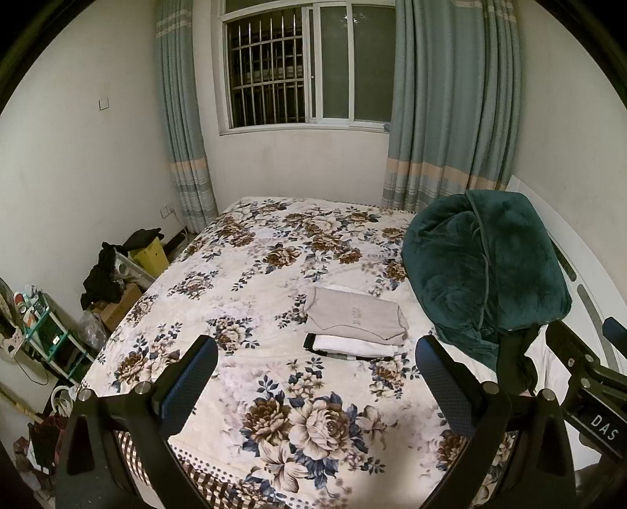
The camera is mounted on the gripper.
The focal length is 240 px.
[request] Straight-line distance, pixel (377,74) to the bunched dark green blanket at (486,274)? Don't guess: give "unknown" if it isn't shown.
[reply] 5 feet
[request] How far off is pixel (116,322) from the floral bed at (274,282)? Don't guess: give "unknown" if it isn't shown.
[reply] 3 feet
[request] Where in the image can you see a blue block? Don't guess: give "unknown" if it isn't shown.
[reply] unknown
